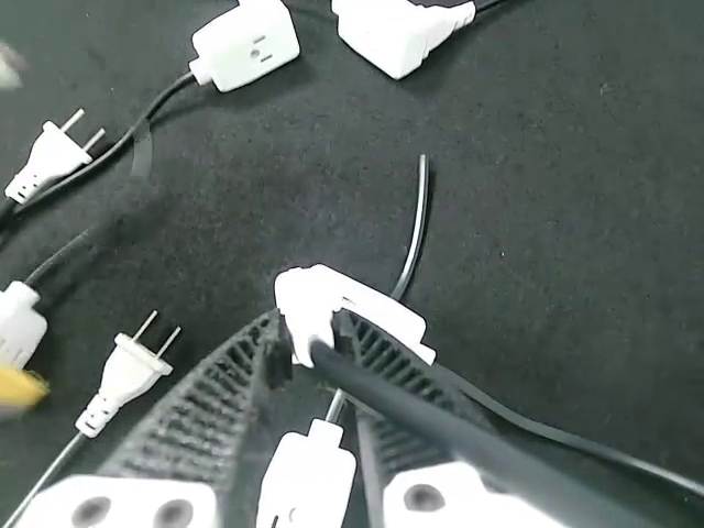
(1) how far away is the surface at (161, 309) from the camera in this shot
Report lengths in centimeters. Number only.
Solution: 21.6
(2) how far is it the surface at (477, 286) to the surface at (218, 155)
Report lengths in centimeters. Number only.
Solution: 13.9
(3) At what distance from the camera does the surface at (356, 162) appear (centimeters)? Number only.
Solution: 24.1
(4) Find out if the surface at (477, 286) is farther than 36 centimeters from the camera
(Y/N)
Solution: N
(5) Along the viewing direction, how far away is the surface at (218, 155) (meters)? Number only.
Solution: 0.247
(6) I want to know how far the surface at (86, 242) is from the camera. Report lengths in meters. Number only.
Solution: 0.231
